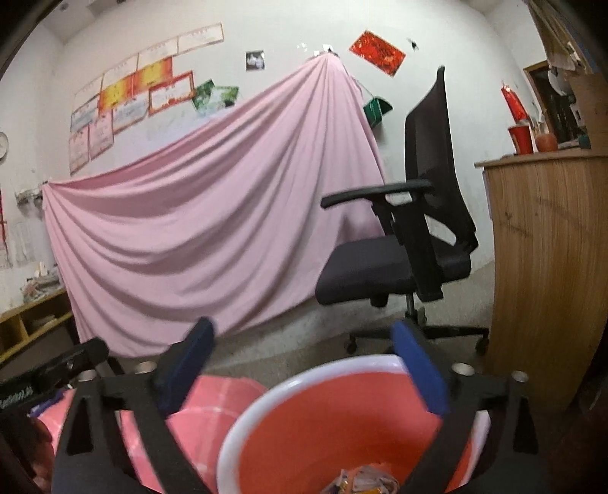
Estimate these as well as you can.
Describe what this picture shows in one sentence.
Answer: A wide-angle view of a room shows a gripper's blurred jaws over a red tub with a white rim, with a black office chair, a wooden cabinet and a large pink cloth hanging against a white wall behind.
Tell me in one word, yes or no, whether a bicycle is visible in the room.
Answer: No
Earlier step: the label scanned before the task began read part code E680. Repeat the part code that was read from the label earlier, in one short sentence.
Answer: The part code was E680.
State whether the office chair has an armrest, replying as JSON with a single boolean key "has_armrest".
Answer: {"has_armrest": true}
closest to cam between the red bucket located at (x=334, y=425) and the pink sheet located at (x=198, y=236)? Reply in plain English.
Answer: It's the red bucket.
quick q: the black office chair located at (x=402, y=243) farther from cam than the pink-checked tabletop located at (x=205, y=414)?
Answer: Yes
